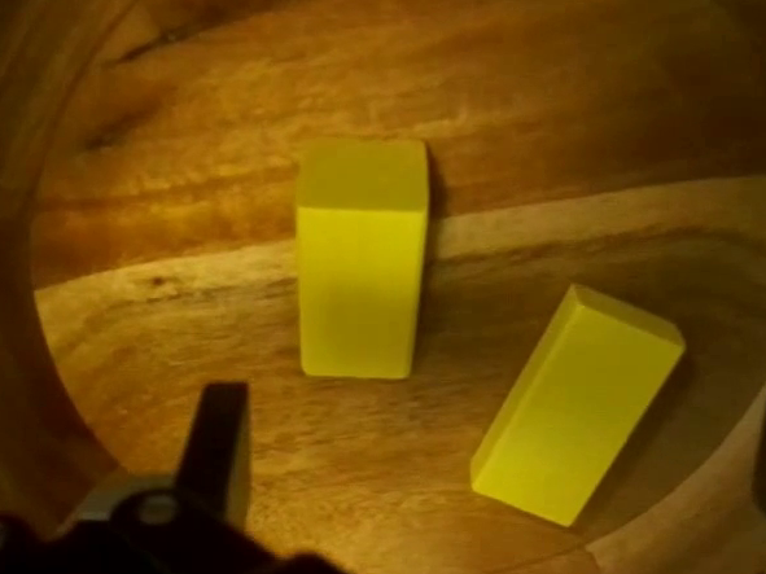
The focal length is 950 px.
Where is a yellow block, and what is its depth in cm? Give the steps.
Location: (607, 350)
Edge pixels: (519, 507), (634, 307)
Size in the image = √((634 - 519)² + (507 - 307)²) = 231 px
Actual size ≈ 6.1 cm
Distance from the camera = focal length × actual size / size in the image = 950 × 6.1 / 231 = 25.1 cm
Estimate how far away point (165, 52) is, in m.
0.213
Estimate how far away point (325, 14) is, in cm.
21.0
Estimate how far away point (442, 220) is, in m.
0.233
